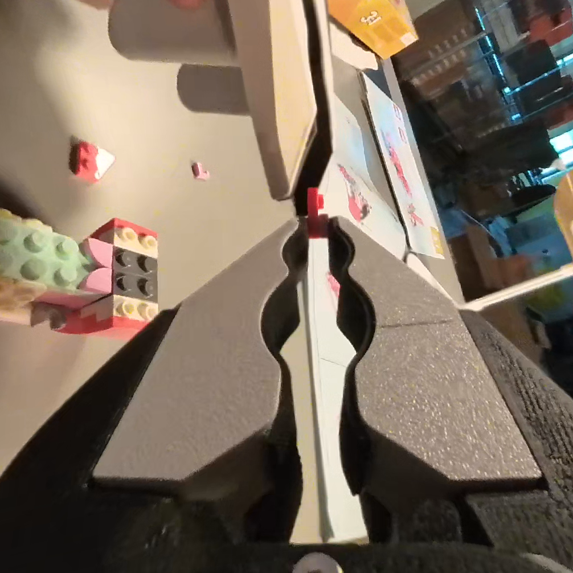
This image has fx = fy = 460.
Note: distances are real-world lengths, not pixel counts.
Straight-line distance, point (x=36, y=250) to point (x=250, y=180): 172 millimeters.
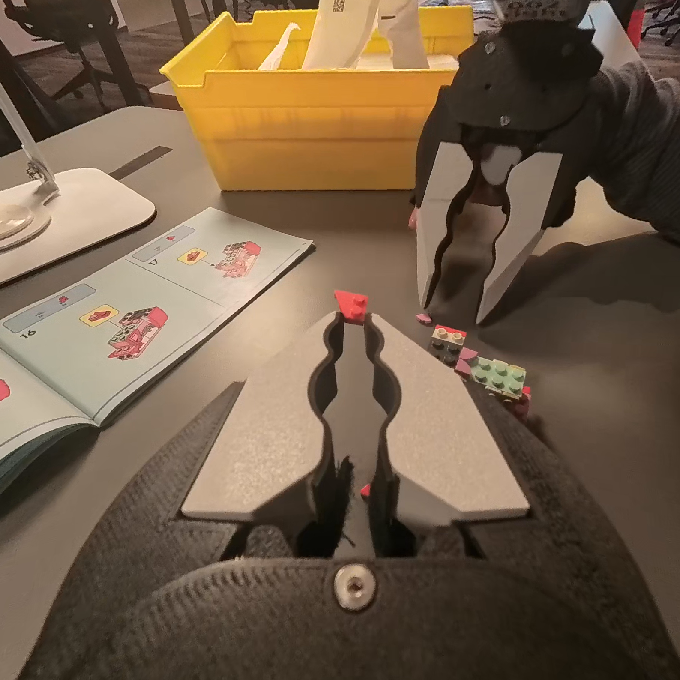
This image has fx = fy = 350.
Straight-line distance, point (x=137, y=434) to point (x=280, y=89): 276 millimeters.
